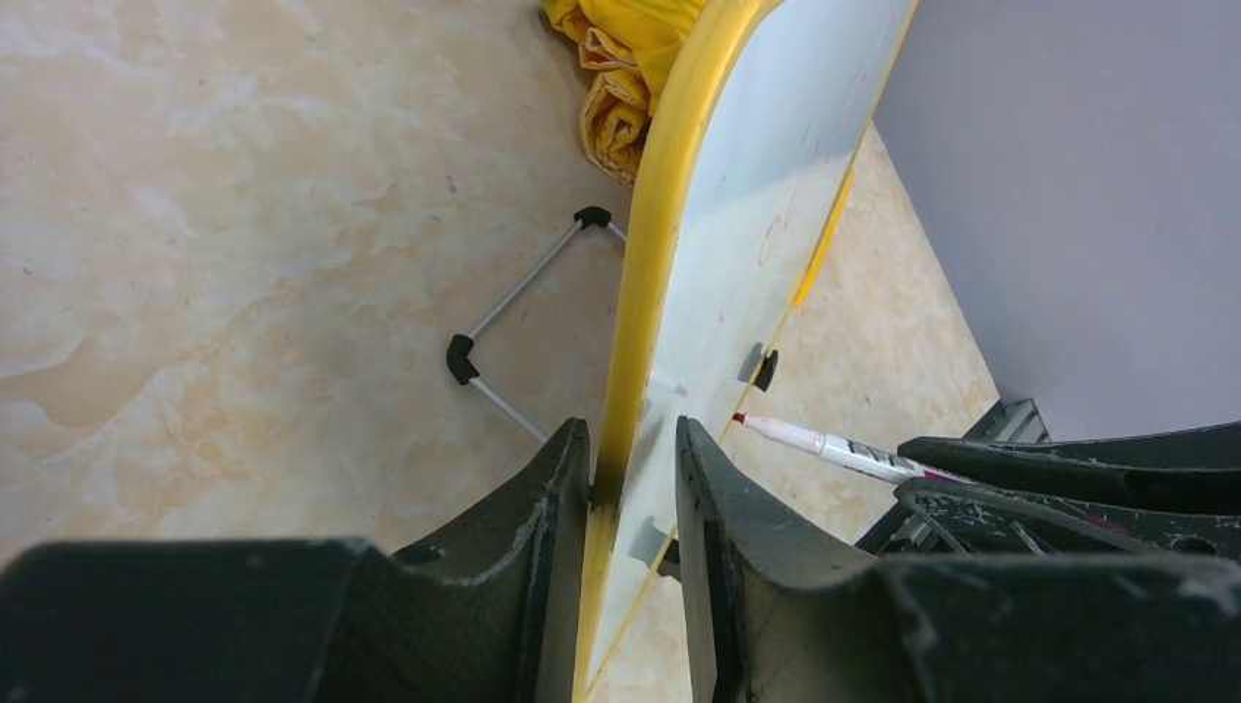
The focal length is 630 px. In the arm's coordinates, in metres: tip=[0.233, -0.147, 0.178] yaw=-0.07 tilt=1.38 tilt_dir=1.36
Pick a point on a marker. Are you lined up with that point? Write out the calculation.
Marker: at (837, 450)
Where the gripper would land if lowered straight down: (631, 433)
Gap right in the picture: about 0.102 m
Gap up in the picture: about 0.019 m, ignoring height (the point only appears below the landing spot because of the viewpoint)
Picture right, in the arm's axes = (cos(yaw), sin(yaw)) = (cos(-0.07), sin(-0.07)) = (0.998, -0.070)
Picture up, in the arm's axes = (-sin(yaw), cos(yaw)) = (0.070, 0.998)
Move = gap right * picture right + gap up * picture up = 0.102 * (0.998, -0.070) + 0.019 * (0.070, 0.998) = (0.103, 0.012) m
Target = tip + move = (0.233, -0.147) + (0.103, 0.012) = (0.336, -0.135) m
Distance to move = sqrt(0.103^2 + 0.012^2) = 0.104 m
Lined up (within 0.02 m)? 0.104 >= 0.02, so no
